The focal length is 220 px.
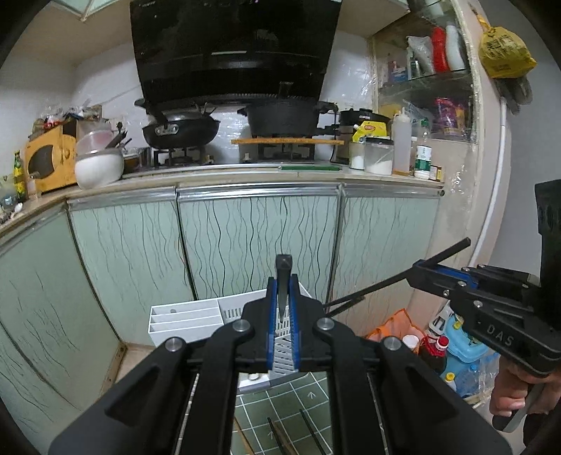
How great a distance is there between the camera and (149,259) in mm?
580

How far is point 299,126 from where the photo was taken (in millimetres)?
715

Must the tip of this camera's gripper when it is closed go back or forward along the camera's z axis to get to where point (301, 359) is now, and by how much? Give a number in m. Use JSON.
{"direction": "back", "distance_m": 0.069}

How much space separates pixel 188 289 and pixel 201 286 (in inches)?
1.91

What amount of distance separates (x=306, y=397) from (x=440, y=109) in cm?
106.1

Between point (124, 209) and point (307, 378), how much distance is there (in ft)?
2.092

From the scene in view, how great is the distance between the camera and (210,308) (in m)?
0.282

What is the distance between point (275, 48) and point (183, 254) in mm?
907

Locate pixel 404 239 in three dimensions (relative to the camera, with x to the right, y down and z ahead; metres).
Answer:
(0.440, 0.026, 0.677)

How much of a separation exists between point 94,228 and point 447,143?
1263mm

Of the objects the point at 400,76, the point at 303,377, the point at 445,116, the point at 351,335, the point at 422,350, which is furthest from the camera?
the point at 400,76

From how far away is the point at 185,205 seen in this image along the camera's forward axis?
0.541 meters

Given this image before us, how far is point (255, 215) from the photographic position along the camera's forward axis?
582mm

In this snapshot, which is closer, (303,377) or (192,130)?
(303,377)

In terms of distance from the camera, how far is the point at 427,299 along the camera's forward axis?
0.724 meters

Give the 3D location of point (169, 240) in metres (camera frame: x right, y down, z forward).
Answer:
(-0.322, 0.026, 0.568)

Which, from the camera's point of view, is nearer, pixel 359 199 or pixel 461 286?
pixel 461 286

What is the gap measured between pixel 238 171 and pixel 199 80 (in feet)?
2.133

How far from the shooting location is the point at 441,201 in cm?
64.7

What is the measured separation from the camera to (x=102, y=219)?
505mm

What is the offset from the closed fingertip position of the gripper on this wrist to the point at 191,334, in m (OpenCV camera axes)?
(-0.114, 0.098, 0.110)

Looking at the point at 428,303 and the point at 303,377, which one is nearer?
the point at 303,377

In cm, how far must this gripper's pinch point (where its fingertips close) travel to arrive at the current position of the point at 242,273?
53.4

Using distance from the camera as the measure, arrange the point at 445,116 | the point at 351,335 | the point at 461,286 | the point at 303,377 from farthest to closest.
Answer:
the point at 445,116, the point at 303,377, the point at 461,286, the point at 351,335

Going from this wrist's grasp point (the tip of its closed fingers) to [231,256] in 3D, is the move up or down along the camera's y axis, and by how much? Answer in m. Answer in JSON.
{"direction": "down", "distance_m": 0.036}

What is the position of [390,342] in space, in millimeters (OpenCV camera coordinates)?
(39, 39, 61)

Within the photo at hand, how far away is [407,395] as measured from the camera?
3.8 centimetres
